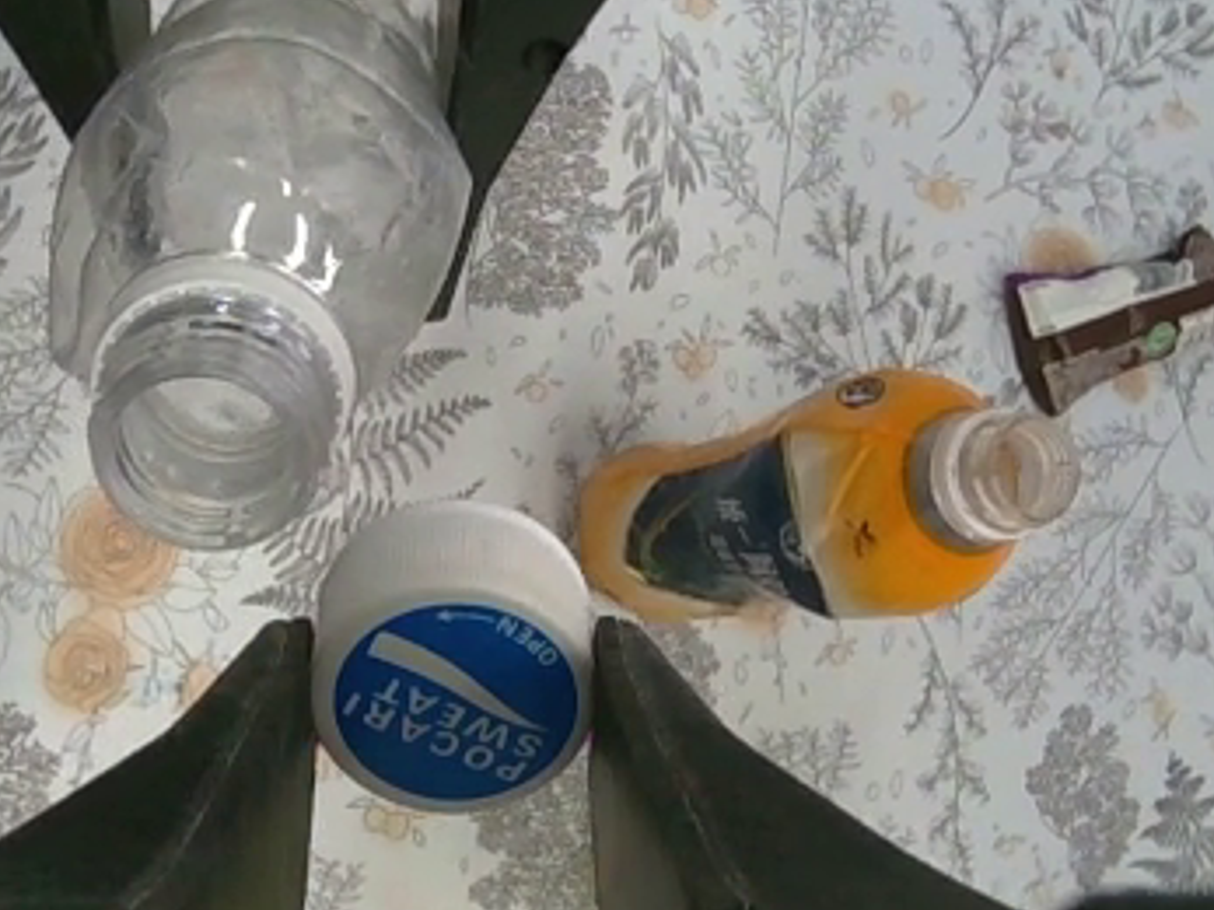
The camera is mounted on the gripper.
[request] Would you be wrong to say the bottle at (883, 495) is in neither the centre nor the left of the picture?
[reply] No.
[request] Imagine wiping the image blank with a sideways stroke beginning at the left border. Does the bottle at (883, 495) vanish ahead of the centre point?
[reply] No.
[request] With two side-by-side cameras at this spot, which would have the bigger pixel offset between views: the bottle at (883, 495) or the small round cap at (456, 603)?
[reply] The small round cap.
